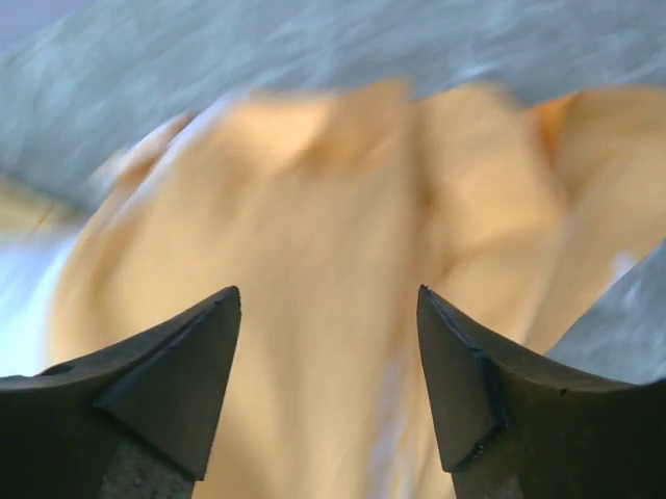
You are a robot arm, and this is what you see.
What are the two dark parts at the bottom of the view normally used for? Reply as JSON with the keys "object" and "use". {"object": "gripper fingers", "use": "grasping and holding objects"}
Gripper pointing at the point @ 333,207 with under 3 centimetres of offset from its axis? Return a boolean. false
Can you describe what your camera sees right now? The view is blurry, with a crumpled, light orange or tan piece of what looks like cloth spread across a grey surface. Two dark gripper fingers reach in from the bottom corners, and there is something pale at the left edge.
if the hand moves 24 centimetres straight ahead, does it still fall short of the point @ 333,207
Return a boolean. false
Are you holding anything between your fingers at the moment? No, my fingers are apart with nothing gripped between them.
